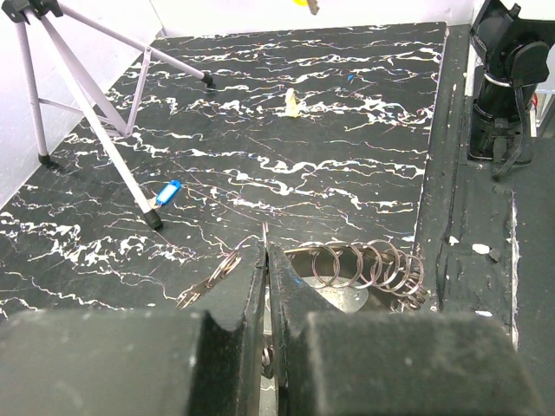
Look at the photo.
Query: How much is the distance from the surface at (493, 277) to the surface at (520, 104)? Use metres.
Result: 0.229 m
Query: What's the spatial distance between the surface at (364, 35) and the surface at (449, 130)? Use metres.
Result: 0.300 m
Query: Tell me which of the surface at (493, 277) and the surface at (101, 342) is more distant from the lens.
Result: the surface at (493, 277)
